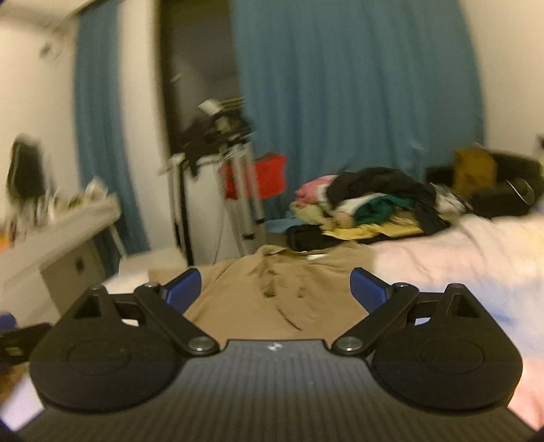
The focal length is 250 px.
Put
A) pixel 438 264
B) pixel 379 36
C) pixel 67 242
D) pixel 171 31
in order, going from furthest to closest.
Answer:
pixel 171 31 > pixel 379 36 > pixel 67 242 > pixel 438 264

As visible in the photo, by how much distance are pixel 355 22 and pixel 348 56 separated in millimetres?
270

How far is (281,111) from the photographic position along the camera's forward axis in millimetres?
1408

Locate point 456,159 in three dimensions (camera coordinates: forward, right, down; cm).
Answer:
(136.0, 121.6, -34.7)

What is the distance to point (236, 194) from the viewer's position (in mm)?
1161

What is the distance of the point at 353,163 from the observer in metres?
1.493

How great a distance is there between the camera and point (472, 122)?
4.331 feet

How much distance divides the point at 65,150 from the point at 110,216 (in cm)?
68.9

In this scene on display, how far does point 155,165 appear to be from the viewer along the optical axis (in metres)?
1.652

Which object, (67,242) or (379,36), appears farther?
(379,36)

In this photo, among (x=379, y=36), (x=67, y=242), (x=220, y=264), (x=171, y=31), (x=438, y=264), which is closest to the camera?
(x=438, y=264)

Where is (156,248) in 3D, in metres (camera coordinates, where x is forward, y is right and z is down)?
(1.825, -0.945, 0.297)

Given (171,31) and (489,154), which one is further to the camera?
(171,31)

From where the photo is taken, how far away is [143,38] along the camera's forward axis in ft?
4.487

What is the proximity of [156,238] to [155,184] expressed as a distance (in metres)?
0.433

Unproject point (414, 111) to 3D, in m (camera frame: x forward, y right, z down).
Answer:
(1.325, 0.864, -0.626)

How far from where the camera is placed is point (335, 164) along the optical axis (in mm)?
1507

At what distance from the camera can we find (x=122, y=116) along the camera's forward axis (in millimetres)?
1499

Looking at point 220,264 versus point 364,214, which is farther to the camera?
point 364,214

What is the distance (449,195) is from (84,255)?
2537 mm

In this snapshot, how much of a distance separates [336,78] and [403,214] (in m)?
0.892

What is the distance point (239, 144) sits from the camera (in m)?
1.007

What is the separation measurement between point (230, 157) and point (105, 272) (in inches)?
60.55
